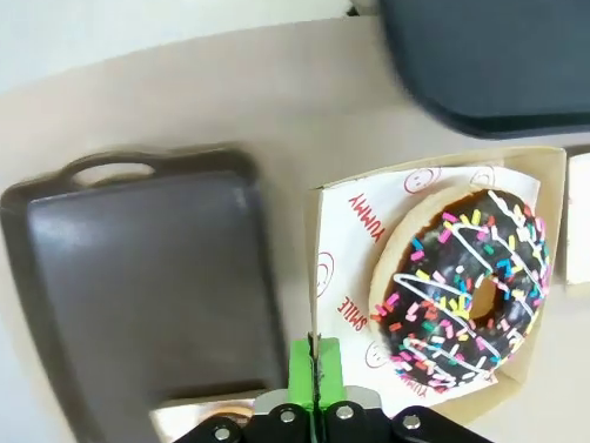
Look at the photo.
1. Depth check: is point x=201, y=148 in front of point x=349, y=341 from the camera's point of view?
no
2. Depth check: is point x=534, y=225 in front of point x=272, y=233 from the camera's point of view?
yes
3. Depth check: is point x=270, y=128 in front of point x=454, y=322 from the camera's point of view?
no
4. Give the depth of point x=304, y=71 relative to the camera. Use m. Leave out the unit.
0.354
